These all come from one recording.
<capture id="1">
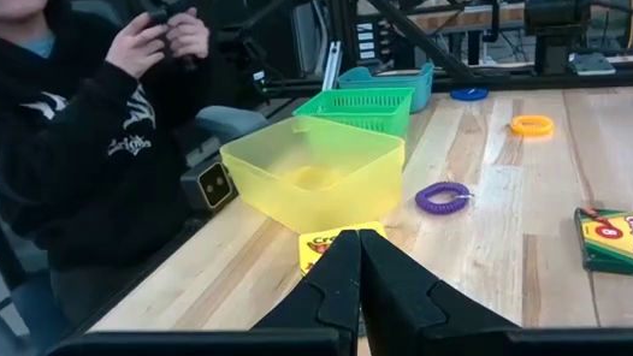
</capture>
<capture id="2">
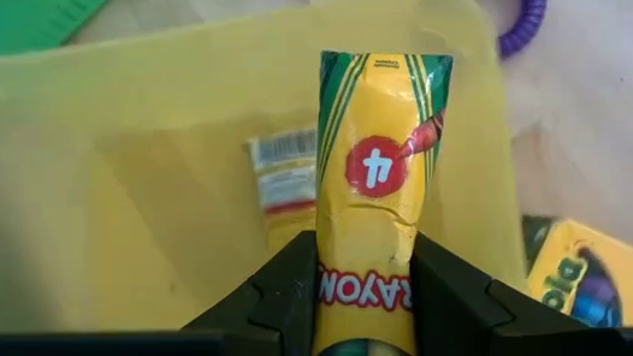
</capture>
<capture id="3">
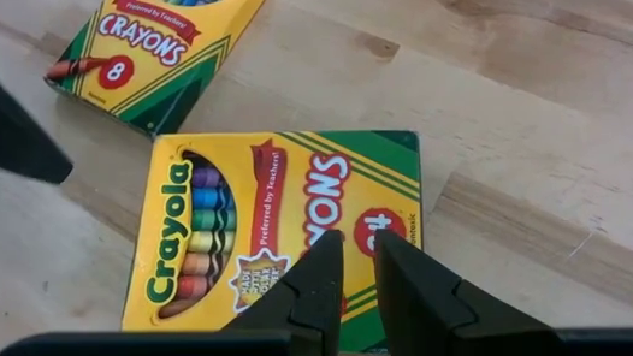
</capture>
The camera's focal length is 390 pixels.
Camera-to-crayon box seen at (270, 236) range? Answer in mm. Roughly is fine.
131
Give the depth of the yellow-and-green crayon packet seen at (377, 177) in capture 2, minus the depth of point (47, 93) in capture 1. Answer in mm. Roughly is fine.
-496
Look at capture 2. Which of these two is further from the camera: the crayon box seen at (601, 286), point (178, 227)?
point (178, 227)
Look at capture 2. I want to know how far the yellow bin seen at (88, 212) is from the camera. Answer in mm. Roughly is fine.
190
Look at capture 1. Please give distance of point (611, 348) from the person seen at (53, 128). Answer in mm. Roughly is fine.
650
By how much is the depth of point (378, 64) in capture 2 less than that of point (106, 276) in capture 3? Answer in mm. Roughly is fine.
77
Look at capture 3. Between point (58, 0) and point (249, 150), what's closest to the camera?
point (249, 150)
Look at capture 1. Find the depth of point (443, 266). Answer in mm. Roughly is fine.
314
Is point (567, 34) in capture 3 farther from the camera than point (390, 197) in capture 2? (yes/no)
Yes
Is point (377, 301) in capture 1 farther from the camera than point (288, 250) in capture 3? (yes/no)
No
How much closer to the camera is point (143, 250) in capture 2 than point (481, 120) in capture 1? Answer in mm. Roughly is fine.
378
